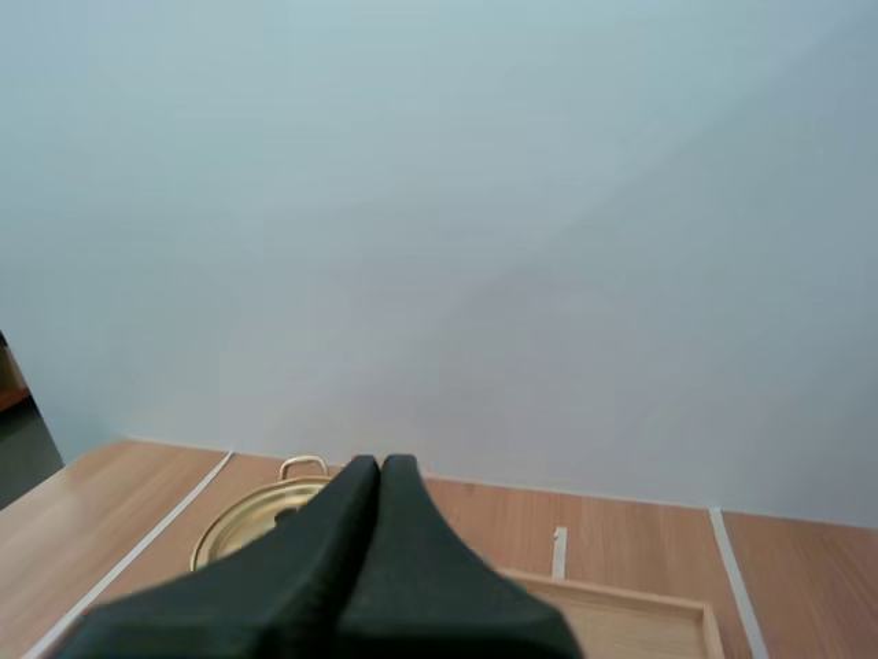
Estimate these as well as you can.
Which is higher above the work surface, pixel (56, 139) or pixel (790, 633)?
pixel (56, 139)
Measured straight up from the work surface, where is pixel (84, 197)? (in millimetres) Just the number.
294
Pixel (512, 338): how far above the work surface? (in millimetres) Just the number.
165
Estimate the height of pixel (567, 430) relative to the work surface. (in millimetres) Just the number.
68
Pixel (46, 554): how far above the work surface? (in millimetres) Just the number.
0
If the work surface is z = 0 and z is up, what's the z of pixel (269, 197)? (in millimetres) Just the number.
295
